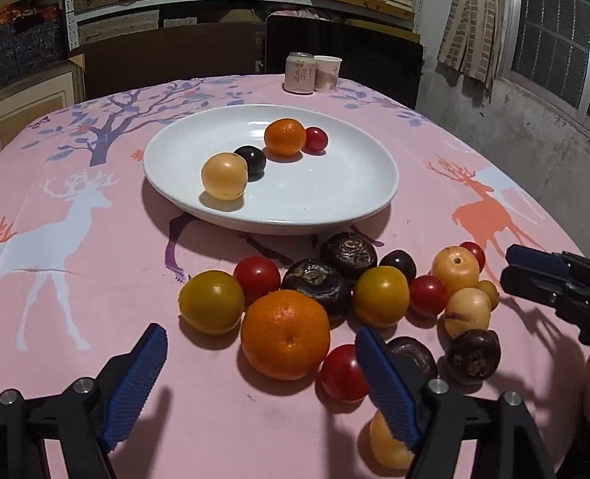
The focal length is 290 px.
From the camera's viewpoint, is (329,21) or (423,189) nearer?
(423,189)

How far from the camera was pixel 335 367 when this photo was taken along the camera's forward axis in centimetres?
13.5

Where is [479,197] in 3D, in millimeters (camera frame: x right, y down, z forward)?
(264, -62, 345)

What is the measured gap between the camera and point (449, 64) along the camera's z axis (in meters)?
1.244

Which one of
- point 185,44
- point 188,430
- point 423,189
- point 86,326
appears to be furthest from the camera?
point 185,44

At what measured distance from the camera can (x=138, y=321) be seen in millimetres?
157

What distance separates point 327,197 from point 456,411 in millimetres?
230

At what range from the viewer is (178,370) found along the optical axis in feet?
0.459

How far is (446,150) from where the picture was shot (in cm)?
43.9

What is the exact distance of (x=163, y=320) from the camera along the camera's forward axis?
16.2cm

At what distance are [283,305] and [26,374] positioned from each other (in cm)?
16.9

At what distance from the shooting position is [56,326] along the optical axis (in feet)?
0.441

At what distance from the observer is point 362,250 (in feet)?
0.664

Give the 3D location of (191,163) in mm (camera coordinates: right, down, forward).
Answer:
(-109, -83, 287)

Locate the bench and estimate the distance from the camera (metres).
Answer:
(217, 459), 0.108 metres

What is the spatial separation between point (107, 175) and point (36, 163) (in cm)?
15.6

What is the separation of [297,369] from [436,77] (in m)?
1.943

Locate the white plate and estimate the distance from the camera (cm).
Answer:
(335, 207), 26.0 cm

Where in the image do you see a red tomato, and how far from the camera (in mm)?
[341,378], 131 mm

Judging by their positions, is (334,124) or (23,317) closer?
(23,317)
